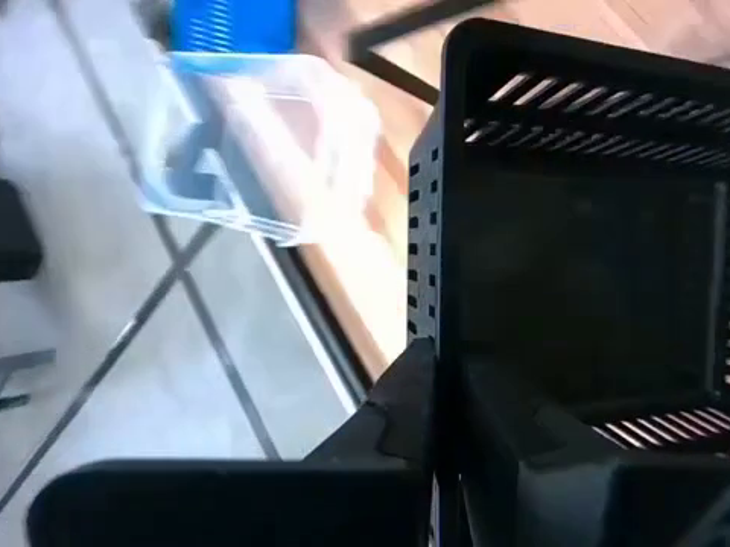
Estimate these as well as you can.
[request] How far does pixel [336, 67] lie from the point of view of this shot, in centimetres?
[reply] 44.1cm
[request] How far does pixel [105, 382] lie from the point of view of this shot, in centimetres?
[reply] 269.9cm
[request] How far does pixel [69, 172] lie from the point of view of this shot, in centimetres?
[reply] 282.9cm
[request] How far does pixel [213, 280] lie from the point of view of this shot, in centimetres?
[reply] 205.9cm
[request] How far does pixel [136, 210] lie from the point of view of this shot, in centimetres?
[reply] 241.2cm
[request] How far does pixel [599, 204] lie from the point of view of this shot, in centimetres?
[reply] 18.9cm
